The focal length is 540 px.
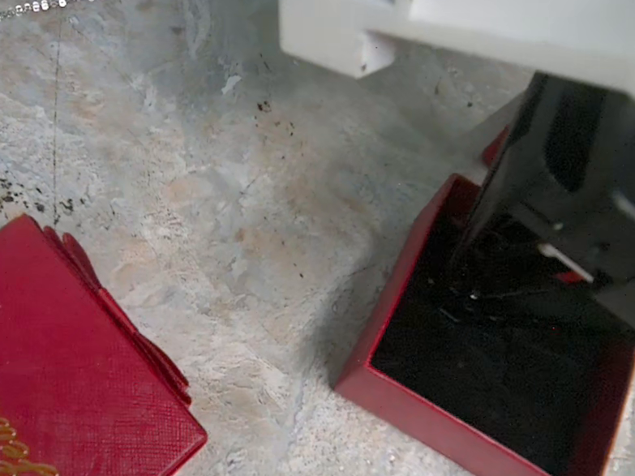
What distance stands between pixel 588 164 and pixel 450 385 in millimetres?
101

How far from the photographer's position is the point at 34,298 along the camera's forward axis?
146mm

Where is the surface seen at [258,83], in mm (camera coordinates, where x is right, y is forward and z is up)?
(-28, 245, 60)

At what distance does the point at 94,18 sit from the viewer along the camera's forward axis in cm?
23.5

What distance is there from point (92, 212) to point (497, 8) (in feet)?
0.468

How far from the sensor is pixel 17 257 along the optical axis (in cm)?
14.9

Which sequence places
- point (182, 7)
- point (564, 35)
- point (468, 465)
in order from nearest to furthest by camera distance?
point (564, 35)
point (468, 465)
point (182, 7)

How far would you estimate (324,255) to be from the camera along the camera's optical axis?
0.722 ft

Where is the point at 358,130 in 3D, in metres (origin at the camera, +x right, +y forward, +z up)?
(0.015, 0.250, 0.041)

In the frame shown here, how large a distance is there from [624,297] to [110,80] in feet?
0.629

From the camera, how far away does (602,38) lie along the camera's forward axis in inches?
5.12

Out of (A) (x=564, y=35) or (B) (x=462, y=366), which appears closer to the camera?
(A) (x=564, y=35)

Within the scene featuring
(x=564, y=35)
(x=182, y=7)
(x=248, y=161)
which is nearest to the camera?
(x=564, y=35)

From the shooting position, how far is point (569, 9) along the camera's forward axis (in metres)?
0.131

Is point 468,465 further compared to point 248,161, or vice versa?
point 248,161

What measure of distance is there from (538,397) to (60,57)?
0.744ft

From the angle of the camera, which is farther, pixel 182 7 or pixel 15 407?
pixel 182 7

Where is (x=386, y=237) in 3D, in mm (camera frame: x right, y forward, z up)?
(26, 232, -2)

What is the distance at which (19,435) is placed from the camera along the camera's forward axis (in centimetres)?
12.9

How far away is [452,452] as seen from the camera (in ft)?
0.636

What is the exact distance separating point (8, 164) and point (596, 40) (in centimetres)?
18.5

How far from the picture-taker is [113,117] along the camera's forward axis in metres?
0.218

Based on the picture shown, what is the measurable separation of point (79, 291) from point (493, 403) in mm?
154
